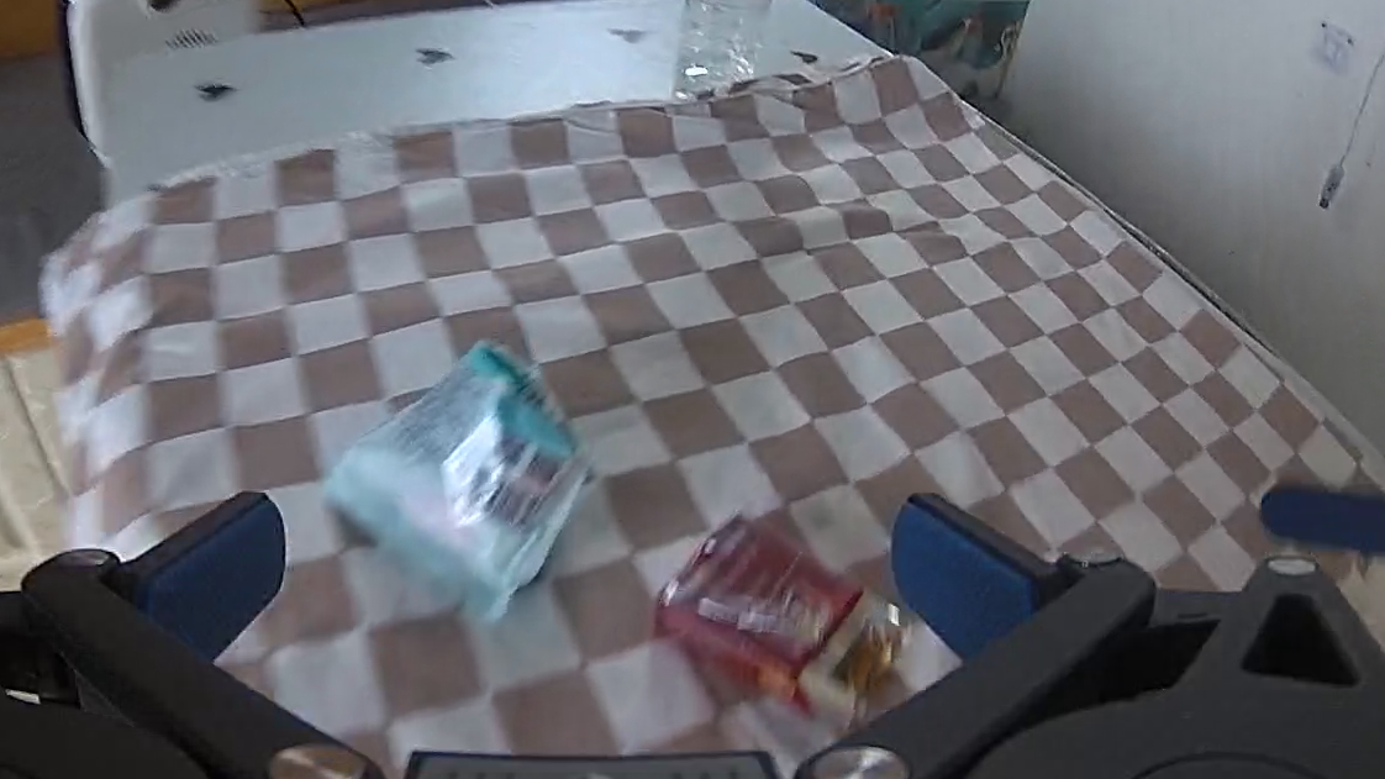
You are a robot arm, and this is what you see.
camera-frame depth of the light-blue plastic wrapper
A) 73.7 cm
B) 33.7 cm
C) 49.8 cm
B)
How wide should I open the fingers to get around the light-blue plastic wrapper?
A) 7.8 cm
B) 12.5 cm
A)
